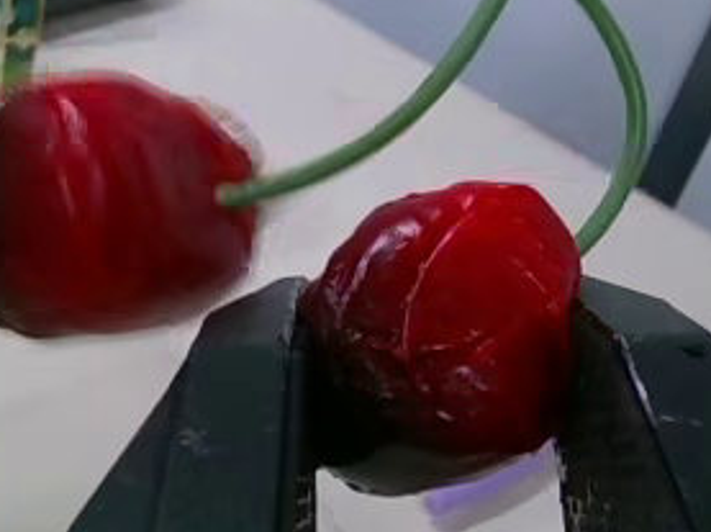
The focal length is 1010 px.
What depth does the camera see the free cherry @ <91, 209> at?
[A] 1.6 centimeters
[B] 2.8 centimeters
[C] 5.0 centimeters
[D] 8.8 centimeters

[D] 8.8 centimeters

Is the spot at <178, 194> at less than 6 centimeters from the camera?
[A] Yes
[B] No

[B] No

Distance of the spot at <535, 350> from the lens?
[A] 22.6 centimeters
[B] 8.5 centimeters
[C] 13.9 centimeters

[B] 8.5 centimeters

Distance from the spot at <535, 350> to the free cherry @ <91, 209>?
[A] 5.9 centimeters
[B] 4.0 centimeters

[B] 4.0 centimeters

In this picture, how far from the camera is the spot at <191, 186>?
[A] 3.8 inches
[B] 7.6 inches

[A] 3.8 inches

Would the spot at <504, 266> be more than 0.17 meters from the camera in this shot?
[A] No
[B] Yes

[A] No

